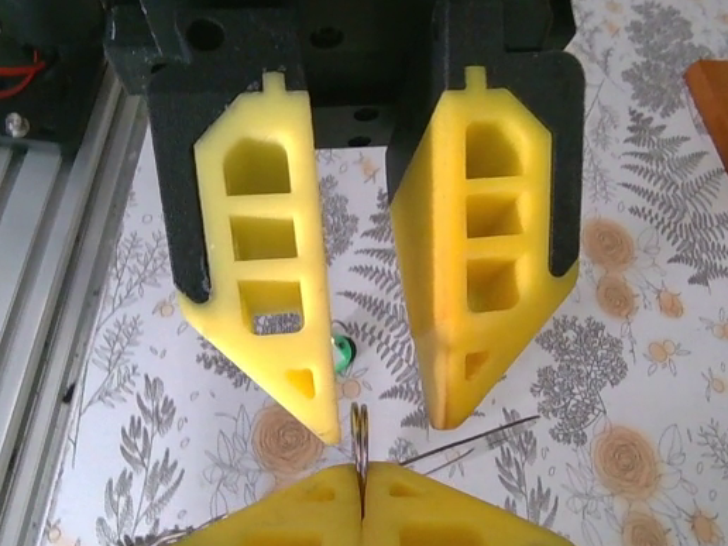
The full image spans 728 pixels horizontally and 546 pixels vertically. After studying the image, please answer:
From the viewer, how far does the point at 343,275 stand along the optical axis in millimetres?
341

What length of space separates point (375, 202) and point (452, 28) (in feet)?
0.898

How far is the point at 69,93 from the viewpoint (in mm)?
354

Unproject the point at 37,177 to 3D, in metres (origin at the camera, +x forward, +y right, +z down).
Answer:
(0.337, -0.203, -0.060)

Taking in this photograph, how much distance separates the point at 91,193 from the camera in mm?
342

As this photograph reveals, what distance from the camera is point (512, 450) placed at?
31.0 centimetres

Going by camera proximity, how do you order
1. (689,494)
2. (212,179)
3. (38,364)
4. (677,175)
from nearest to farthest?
(212,179), (38,364), (689,494), (677,175)

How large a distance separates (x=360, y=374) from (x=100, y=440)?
141 millimetres

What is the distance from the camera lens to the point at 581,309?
0.358 m

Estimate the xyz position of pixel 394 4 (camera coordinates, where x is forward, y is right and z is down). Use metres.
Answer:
(0.102, 0.006, -0.049)

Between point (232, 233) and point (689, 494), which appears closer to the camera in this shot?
point (232, 233)

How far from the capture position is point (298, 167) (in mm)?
93

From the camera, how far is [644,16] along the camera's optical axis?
1.662ft

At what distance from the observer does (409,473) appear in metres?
0.085

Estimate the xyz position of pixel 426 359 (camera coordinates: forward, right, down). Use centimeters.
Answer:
(11.2, 1.3, 1.7)

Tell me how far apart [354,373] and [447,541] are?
0.245 m

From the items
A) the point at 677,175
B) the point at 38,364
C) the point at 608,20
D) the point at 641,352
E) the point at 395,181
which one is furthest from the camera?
the point at 608,20

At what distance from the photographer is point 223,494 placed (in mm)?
276

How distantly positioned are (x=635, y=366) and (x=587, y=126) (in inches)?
7.60

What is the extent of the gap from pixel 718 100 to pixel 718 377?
23.2 centimetres

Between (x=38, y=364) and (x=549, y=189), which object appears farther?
(x=38, y=364)

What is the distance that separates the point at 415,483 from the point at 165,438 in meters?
0.237

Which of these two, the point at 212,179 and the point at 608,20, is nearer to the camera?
the point at 212,179
